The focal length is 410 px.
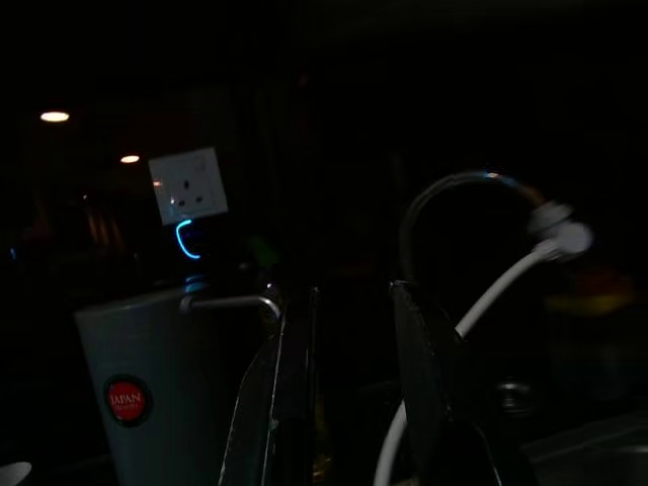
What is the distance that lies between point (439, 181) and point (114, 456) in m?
0.428

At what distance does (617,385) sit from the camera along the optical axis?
0.509 m

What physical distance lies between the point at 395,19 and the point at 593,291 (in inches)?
16.31

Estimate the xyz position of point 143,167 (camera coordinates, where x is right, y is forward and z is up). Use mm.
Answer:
(-226, 502, 82)

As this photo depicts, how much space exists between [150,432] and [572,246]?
1.417 feet

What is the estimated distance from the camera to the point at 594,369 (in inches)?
20.25

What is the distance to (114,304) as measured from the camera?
0.384 metres

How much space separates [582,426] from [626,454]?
43mm

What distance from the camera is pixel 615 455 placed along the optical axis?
1.469 ft

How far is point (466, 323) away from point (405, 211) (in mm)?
145

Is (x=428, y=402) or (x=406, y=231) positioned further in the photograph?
(x=406, y=231)

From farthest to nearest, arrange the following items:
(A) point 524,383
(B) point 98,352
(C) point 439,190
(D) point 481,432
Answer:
(A) point 524,383
(C) point 439,190
(B) point 98,352
(D) point 481,432

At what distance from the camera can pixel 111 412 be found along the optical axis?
1.217 ft

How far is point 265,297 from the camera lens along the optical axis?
342 millimetres

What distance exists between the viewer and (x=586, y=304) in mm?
513

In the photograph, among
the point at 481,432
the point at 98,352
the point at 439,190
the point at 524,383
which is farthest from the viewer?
the point at 524,383

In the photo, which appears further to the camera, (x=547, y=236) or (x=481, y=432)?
(x=547, y=236)

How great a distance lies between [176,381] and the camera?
1.232 ft

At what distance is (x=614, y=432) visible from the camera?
0.467 meters

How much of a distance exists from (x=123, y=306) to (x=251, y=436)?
0.354 m

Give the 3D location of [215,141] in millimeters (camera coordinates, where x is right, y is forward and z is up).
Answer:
(-140, 512, 116)

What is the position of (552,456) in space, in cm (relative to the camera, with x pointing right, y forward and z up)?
(24.9, 45.1, -24.6)

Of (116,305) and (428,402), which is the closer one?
(428,402)
